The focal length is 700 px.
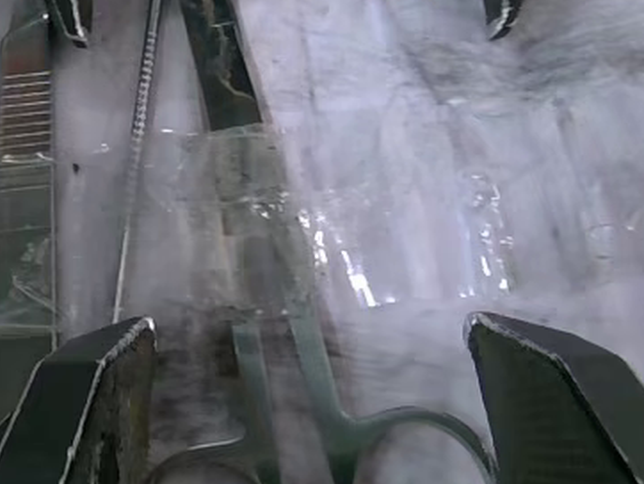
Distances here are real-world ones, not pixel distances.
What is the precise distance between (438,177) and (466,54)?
0.95 inches

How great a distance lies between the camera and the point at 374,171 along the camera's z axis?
0.11 m

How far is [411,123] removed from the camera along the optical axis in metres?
0.12

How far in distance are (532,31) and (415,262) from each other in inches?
1.88

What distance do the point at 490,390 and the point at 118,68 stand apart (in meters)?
0.08

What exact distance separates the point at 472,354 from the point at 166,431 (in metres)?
0.04

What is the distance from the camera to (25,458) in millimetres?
61

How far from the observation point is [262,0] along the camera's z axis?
124 millimetres

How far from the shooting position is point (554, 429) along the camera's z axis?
0.291 ft

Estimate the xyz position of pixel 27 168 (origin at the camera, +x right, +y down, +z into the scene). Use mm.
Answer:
(-47, -12, 108)

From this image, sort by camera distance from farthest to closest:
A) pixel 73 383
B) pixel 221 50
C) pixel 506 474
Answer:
pixel 221 50, pixel 506 474, pixel 73 383

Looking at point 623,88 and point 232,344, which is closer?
point 232,344

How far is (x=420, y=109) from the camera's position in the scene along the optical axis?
118 mm

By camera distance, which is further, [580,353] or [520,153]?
[520,153]

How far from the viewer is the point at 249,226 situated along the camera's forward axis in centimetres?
10.8

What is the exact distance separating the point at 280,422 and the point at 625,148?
7.0cm

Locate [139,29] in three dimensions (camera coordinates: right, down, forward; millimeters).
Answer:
(-32, -37, 120)

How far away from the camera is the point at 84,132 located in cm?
11.1

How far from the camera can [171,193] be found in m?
0.11

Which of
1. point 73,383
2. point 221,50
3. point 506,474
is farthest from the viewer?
point 221,50

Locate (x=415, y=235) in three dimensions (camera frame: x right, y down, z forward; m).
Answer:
(0.014, -0.001, 0.109)

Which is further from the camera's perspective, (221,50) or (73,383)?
(221,50)
